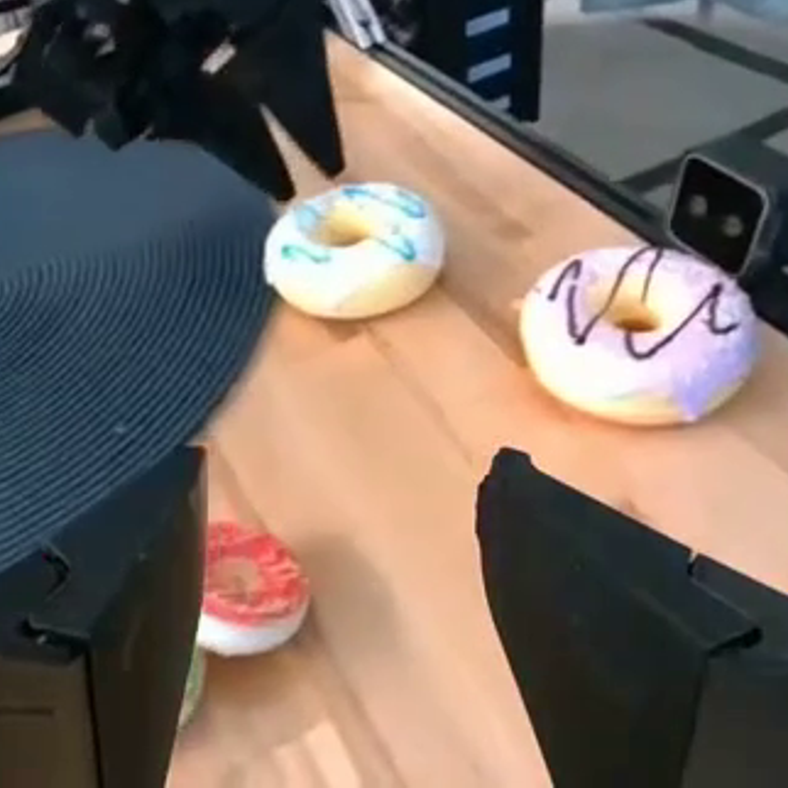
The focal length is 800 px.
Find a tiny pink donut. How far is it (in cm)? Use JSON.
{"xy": [241, 588], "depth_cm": 25.2}
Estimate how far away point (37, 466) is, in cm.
33.9
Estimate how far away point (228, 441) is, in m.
0.329
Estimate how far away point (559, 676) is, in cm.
8.2
